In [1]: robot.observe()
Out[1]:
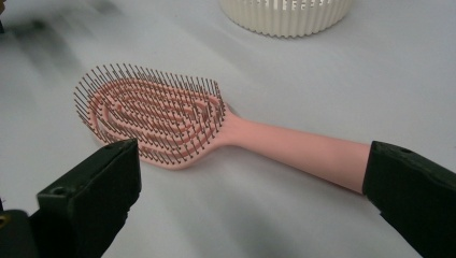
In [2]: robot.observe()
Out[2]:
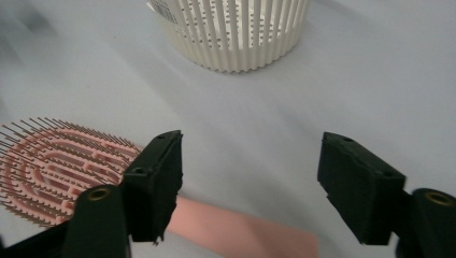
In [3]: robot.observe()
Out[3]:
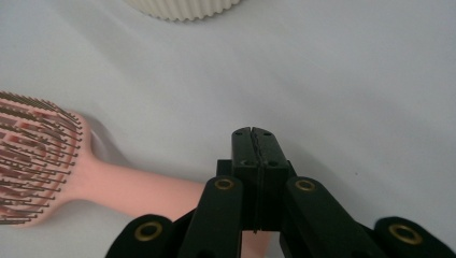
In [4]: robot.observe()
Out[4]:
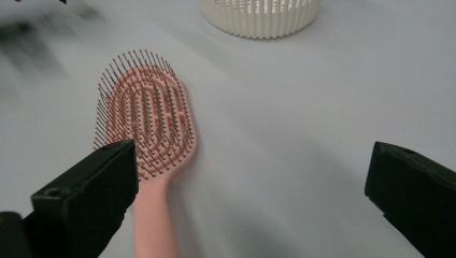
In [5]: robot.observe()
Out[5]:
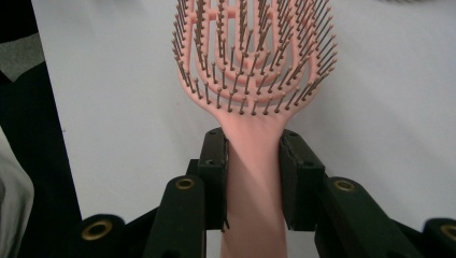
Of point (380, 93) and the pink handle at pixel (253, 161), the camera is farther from point (380, 93).
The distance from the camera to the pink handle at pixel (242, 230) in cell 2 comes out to 13.1 cm.
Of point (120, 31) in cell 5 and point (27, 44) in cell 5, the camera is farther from point (27, 44) in cell 5.
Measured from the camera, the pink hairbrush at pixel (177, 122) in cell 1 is 17.8 cm away.
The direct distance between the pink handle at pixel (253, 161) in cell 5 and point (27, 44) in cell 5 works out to 151.4 cm.
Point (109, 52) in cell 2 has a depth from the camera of 24.1 cm.
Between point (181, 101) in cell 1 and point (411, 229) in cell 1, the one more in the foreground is point (411, 229) in cell 1.
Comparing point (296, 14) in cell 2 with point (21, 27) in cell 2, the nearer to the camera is point (296, 14) in cell 2.
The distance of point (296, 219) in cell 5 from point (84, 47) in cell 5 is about 23.2 cm.
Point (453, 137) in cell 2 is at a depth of 16.4 cm.
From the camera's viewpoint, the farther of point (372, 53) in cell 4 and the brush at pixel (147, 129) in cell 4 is point (372, 53) in cell 4.
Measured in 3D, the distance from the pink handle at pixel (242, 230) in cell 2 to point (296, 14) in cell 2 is 15.5 cm.
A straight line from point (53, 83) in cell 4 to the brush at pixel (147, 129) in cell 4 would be 14.9 cm long.
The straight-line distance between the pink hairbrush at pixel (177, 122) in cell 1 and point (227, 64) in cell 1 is 7.9 cm.
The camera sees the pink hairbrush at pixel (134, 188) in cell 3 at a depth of 11.5 cm.
